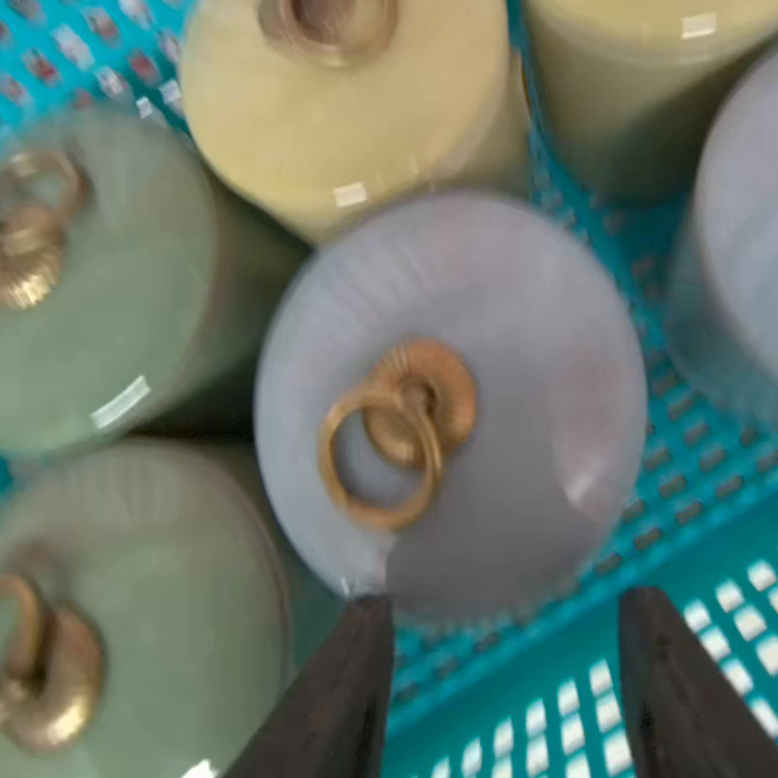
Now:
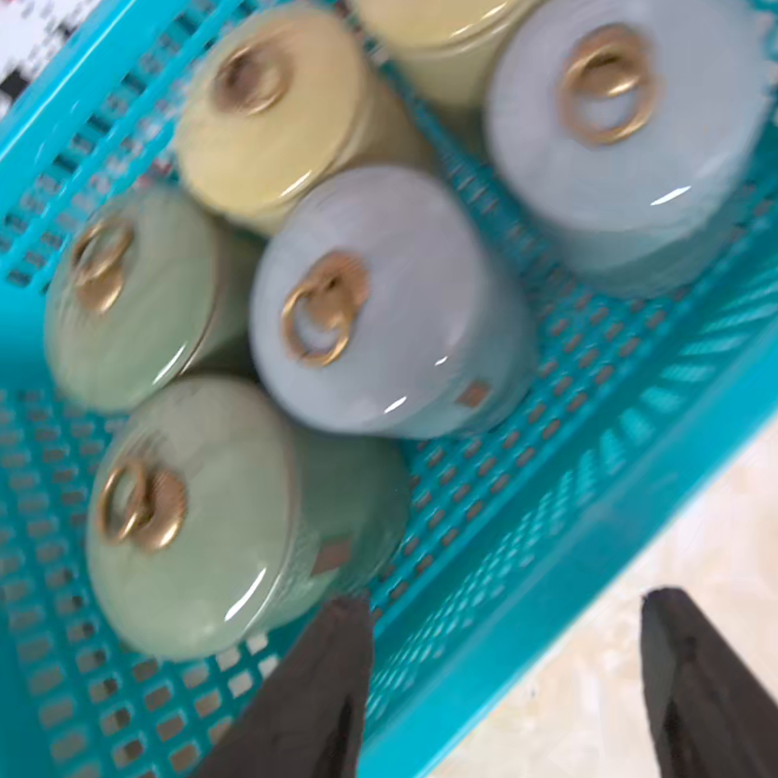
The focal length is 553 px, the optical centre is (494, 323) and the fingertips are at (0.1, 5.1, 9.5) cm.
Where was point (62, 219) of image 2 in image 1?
out of view
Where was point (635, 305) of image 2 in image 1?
[746, 435]
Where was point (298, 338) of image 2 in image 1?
[342, 466]
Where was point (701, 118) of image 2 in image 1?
out of view
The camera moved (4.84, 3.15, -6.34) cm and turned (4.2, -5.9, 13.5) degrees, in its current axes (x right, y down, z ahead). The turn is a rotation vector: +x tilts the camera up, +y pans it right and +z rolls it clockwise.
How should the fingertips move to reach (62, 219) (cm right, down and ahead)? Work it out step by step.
In image 1: out of view, so can't triangulate
Depth ≈ 24.4 cm
Right of the camera ≈ -19.1 cm
Down from the camera ≈ -4.3 cm
From the fingertips = (right, down, depth) - fingertips = (-19.1, -4.3, 24.4) - (0.1, 5.1, 9.5) = (-19.2, -9.4, 14.9) cm
Between the fingers? no
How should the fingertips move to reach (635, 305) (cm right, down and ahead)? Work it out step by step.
In image 1: (746, 435)
Lens distortion: small
Without the rotation = (746, 435) rotated by (-4.2, 5.9, -13.5) degrees = (848, 411)
Disparity in x = 848 - 635 = 213 px
Pixels from centre = 848 - 494 = 354 px
Depth = (focal length * move right - pixels from centre * move ahead) / disparity = (553 * 4.84 - 354 * (-6.34)) / 213 = (2676.52 - (-2244.36)) / 213 = 4920.88 / 213 = 23.1 cm
Right of the camera = (x - centre x) * depth / focal length = (635 - 494) * 23.1 / 553 = 5.9 cm
Down from the camera = (y - centre y) * depth / focal length = (305 - 323) * 23.1 / 553 = -0.8 cm
From the fingertips = (right, down, depth) - fingertips = (5.9, -0.8, 23.1) - (0.1, 5.1, 9.5) = (5.8, -5.9, 13.6) cm
Between the fingers? no
